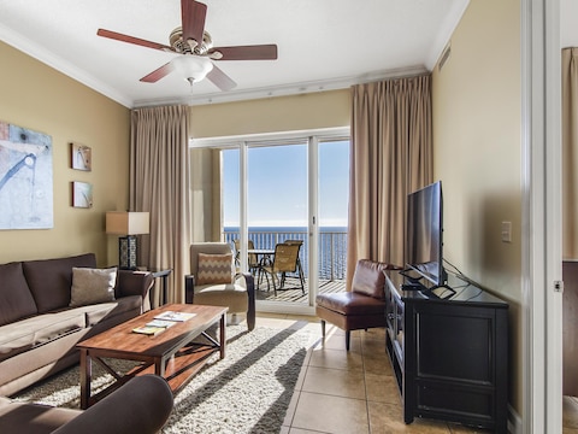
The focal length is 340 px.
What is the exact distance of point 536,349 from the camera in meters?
1.86

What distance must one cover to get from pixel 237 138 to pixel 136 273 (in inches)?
86.8

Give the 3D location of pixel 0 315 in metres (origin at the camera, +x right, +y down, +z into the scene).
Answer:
(-2.27, 0.77, 2.41)

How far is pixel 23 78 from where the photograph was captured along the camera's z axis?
9.76ft

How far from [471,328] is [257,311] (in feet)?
9.63

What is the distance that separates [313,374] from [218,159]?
124 inches

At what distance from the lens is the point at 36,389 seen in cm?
220

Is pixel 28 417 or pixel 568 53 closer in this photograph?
pixel 28 417

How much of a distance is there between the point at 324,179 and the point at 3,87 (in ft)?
11.6

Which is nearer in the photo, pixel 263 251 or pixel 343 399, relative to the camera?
pixel 343 399

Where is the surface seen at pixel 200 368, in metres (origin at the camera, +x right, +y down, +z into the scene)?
(-0.72, 1.21, 2.63)

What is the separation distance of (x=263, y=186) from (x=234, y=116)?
1009 millimetres

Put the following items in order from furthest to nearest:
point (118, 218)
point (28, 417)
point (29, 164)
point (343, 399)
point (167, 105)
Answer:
point (167, 105)
point (118, 218)
point (29, 164)
point (343, 399)
point (28, 417)

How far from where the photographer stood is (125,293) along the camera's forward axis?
338 centimetres

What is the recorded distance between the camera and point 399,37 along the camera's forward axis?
3.29m

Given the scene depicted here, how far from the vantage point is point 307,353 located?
310cm

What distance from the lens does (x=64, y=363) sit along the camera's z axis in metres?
2.44

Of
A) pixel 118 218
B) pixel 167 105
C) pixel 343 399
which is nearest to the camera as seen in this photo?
pixel 343 399

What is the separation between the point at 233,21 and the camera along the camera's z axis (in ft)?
9.21

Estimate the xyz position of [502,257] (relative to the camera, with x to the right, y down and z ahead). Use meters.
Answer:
(1.28, 0.25, 2.22)

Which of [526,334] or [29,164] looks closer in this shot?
[526,334]

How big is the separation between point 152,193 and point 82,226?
1.03m

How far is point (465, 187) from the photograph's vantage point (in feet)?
9.45
